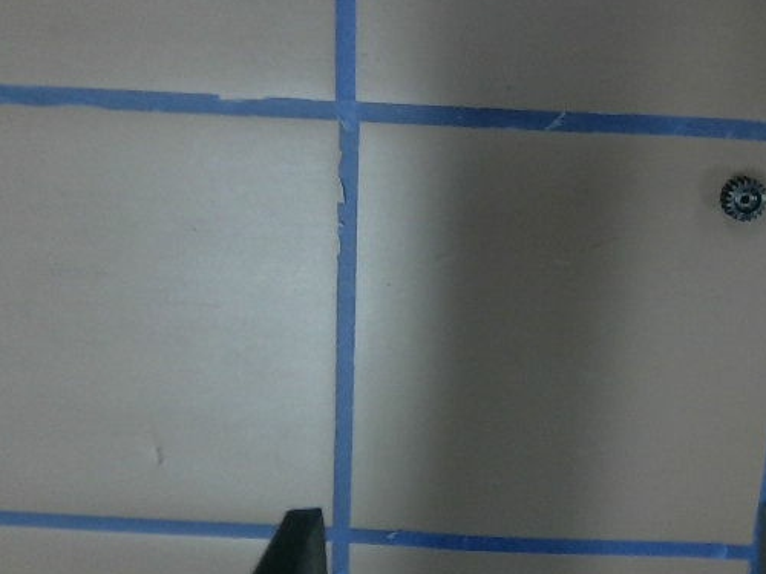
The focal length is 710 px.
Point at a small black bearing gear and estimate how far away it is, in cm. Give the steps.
Position in the image: (745, 199)
Edges: (724, 188), (765, 209)
Size in pixels = √((765 - 724)² + (209 - 188)²) = 46 px
Physical size ≈ 2.3 cm
Distance = focal length · physical size / size in pixels = 710 · 2.3 / 46 = 35.5 cm
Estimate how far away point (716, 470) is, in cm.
40.1
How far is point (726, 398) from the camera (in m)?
0.390
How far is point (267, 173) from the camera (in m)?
0.359
